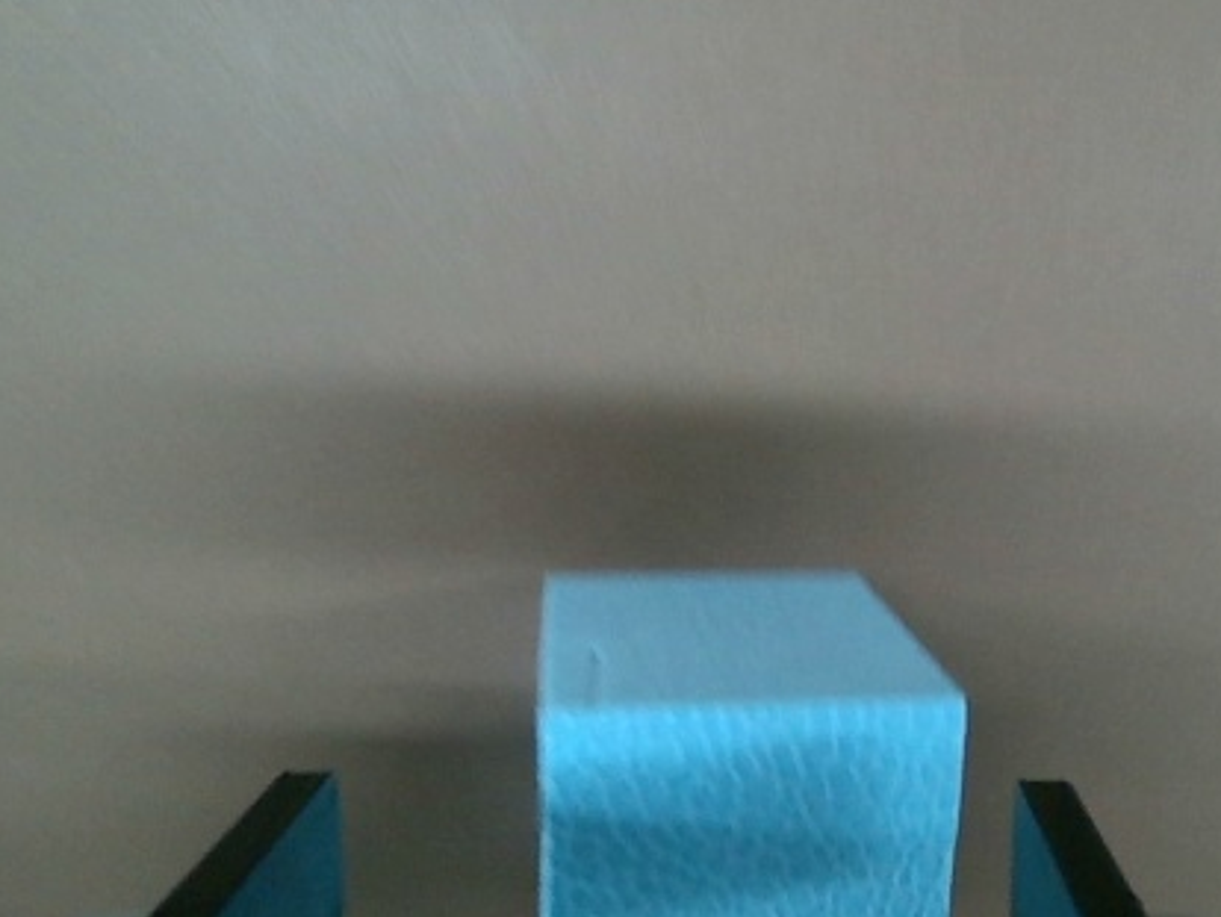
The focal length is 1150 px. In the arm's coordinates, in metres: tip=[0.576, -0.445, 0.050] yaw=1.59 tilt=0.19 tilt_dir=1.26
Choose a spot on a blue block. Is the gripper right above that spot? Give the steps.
Blue block: pixel (753, 741)
Going straight down, the gripper lands at: (680, 801)
Gap right in the image ≈ 0.007 m
Gap up in the image ≈ 0.019 m
Image right, in the arm's axes = (cos(yaw), sin(yaw)) = (cos(1.59), sin(1.59)) = (-0.019, 1.000)
Image up, in the arm's axes = (-sin(yaw), cos(yaw)) = (-1.000, -0.019)
Move = gap right × image right + gap up × image up = 0.007 × (-0.019, 1.000) + 0.019 × (-1.000, -0.019) = (-0.019, 0.007) m
New position = tip + move = (0.576, -0.445) + (-0.019, 0.007) = (0.557, -0.438) m
Length of the move = √((-0.019)² + 0.007²) = 0.02025 m
Lined up (within 0.02 m)? 0.02025 ≥ 0.02, so no
